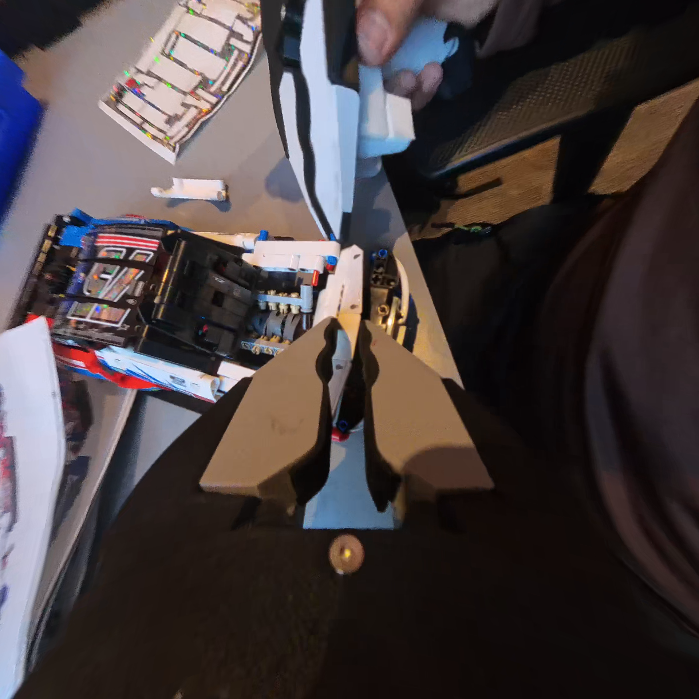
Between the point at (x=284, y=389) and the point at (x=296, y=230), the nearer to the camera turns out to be the point at (x=284, y=389).
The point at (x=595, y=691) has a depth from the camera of 1.5 inches.
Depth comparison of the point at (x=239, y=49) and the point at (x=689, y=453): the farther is the point at (x=239, y=49).
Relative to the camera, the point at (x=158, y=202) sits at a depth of 11.0 inches.
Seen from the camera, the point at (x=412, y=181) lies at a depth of 9.1 inches.
